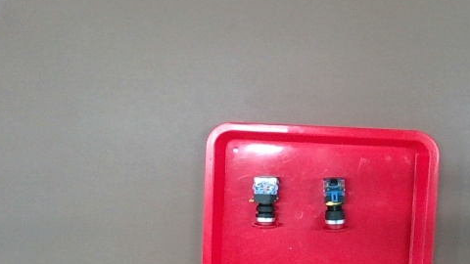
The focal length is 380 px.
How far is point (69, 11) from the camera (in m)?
0.582
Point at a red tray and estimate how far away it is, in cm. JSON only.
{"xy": [297, 262], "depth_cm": 58.4}
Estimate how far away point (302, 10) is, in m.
0.564
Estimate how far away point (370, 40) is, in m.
0.560
